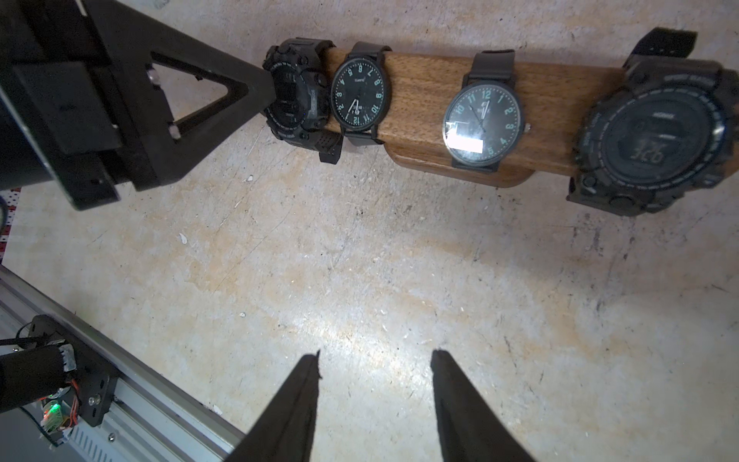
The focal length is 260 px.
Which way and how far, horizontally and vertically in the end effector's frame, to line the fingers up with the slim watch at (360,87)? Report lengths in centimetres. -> Shift 0.9 centimetres left and 8.8 centimetres up.
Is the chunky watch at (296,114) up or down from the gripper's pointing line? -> Shift up.
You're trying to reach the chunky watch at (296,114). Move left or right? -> Looks like left.
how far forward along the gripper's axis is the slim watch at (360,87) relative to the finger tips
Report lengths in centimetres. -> 11.9 centimetres ahead.
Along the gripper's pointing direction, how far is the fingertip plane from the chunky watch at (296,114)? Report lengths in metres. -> About 0.121 metres, forward only.
